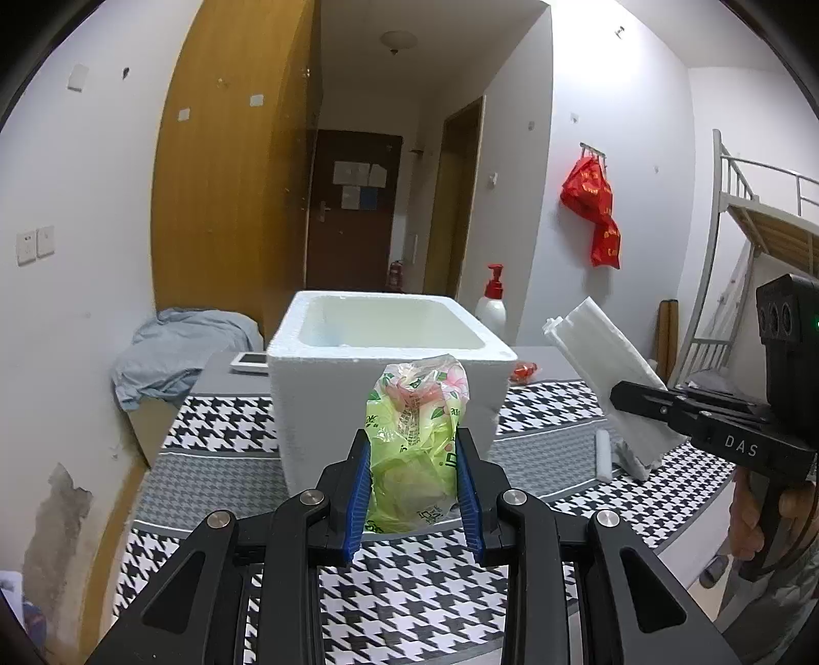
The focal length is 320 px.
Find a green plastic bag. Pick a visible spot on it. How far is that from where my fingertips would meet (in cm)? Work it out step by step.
Where the fingertips would meet: at (411, 438), depth ≈ 13.1 cm
Green plastic bag: at (416, 402), depth ≈ 12.5 cm
Ahead = object depth − fingertip depth = 12.5 − 13.1 = -0.6 cm
Right of the fingertips ≈ 0.2 cm
Down from the fingertips ≈ -1.6 cm
Straight-line distance = √(ahead² + right² + down²) = √((-0.6)² + 0.2² + (-1.6)²) = 1.7 cm
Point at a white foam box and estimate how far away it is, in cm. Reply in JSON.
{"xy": [311, 368], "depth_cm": 19.2}
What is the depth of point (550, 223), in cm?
136.3
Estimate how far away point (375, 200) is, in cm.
350.7
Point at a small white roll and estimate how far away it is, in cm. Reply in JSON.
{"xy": [601, 437], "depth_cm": 38.7}
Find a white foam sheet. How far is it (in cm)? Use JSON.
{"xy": [598, 352], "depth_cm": 17.3}
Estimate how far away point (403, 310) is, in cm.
35.4
